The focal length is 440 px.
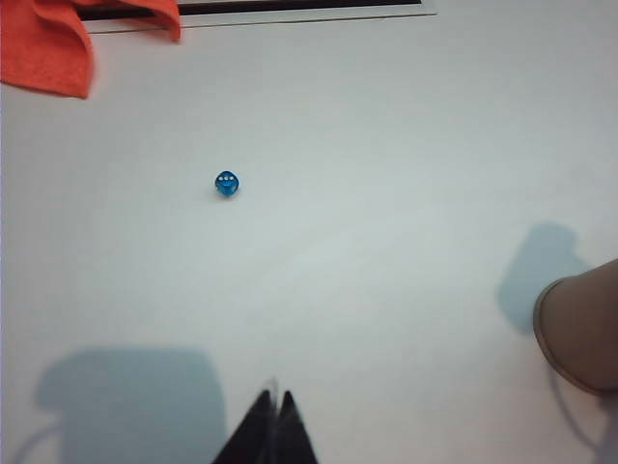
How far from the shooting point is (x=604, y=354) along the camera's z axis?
0.229m

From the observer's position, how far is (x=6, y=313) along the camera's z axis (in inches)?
9.39

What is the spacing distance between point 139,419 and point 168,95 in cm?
21.8

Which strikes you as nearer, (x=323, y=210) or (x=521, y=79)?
(x=323, y=210)

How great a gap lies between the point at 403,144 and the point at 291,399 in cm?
19.5

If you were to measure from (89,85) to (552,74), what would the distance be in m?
0.372

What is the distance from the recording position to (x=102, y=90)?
0.315 meters

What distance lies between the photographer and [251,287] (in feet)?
0.856

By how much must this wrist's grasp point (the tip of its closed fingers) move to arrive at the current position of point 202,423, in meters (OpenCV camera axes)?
(-0.049, 0.059, 0.130)

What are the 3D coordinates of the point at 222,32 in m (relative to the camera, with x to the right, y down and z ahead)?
(-0.076, -0.162, 0.356)

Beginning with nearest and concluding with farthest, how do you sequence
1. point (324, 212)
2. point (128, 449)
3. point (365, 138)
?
point (128, 449) → point (324, 212) → point (365, 138)

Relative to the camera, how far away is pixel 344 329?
10.08 inches

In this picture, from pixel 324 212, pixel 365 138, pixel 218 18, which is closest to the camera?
pixel 324 212

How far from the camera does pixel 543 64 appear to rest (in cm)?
38.3

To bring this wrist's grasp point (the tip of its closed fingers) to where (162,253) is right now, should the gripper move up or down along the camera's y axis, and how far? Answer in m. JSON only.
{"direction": "up", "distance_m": 0.026}

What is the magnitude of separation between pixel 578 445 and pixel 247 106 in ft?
0.979

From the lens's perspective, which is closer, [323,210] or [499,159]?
[323,210]

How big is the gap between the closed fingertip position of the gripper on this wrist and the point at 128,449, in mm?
162

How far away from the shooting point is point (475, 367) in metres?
0.255

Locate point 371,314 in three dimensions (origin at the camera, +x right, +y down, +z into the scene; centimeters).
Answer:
(3.2, 4.9, 26.2)

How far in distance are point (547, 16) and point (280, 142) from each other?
0.979ft

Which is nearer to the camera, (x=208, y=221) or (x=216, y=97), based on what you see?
(x=208, y=221)

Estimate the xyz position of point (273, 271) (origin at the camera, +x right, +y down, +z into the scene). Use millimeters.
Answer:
(-27, 23, 268)

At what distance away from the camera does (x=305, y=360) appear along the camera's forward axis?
245 mm

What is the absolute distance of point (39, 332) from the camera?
0.775 feet

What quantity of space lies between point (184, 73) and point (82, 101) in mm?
74

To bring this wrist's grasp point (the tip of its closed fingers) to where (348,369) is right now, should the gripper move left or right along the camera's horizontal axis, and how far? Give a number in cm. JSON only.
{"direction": "right", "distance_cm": 2.7}
